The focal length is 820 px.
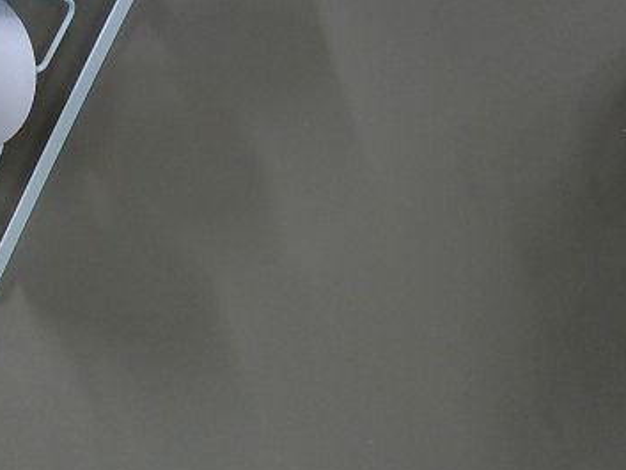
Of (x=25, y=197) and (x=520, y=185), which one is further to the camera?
(x=25, y=197)

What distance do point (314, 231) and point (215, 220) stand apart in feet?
0.181

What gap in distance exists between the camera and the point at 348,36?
0.442 metres

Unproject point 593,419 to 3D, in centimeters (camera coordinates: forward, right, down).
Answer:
(40.8, 13.9, 9.1)

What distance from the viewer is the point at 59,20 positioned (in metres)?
0.467

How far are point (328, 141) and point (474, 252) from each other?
0.317ft

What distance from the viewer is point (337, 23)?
0.443m

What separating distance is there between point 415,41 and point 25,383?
0.936 feet

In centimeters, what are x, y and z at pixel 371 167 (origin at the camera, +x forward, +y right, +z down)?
(43.5, 3.1, -3.6)

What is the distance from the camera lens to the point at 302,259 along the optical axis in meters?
0.439

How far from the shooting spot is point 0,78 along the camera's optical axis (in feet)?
1.180

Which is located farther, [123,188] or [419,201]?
[123,188]

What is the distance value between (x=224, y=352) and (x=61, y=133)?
0.153 metres

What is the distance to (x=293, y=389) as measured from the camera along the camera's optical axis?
436mm

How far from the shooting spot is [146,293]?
0.453 metres

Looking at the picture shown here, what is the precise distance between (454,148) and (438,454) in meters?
0.158

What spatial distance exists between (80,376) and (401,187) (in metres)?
0.205

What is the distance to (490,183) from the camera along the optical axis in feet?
1.390

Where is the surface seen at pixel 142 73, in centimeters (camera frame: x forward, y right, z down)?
(46.1, -9.5, -9.0)

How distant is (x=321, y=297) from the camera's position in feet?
1.431
